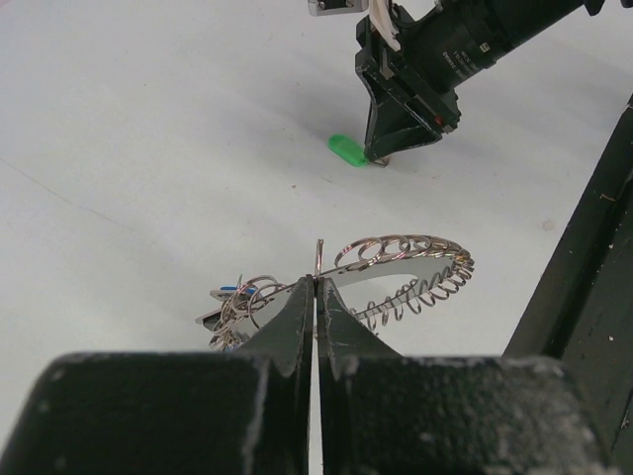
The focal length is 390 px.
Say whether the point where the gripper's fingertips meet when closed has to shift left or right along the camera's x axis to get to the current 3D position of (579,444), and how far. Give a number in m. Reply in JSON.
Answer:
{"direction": "right", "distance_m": 0.022}

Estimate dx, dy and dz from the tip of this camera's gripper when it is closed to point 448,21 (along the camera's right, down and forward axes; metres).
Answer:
(0.090, -0.168, 0.113)

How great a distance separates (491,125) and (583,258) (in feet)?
0.550

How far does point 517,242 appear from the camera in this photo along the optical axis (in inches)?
14.71

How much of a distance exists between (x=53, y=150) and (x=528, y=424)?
1.602 feet

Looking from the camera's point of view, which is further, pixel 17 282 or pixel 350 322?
pixel 17 282

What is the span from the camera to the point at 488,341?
339 millimetres

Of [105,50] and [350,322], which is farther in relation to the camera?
[105,50]

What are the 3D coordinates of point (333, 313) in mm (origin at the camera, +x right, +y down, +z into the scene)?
(4, 20, 106)

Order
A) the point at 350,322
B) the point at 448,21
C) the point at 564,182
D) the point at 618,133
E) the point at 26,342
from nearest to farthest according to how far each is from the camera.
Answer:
the point at 350,322, the point at 448,21, the point at 26,342, the point at 564,182, the point at 618,133

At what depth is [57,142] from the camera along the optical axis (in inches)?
16.02

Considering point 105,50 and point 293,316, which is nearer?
point 293,316

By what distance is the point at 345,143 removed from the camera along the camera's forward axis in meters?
0.408

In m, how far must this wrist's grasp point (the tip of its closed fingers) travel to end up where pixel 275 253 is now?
0.219

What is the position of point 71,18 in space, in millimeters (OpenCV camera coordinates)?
(-306, -274, 471)

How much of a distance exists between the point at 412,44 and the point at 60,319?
1.217 feet

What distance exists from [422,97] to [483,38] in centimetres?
5.5

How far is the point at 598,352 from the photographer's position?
0.334 metres

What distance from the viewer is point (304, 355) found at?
7.8cm

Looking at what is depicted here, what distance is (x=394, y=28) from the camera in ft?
0.883

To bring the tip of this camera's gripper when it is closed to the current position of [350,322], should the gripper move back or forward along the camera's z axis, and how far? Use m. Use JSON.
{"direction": "back", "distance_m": 0.050}

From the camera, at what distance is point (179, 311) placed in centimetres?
34.4

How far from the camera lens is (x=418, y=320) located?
1.130 ft

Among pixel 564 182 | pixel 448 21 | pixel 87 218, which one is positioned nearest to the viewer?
pixel 448 21

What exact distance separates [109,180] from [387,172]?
284mm

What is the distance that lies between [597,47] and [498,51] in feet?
1.037

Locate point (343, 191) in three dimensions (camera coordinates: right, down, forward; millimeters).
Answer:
(24, -49, 390)
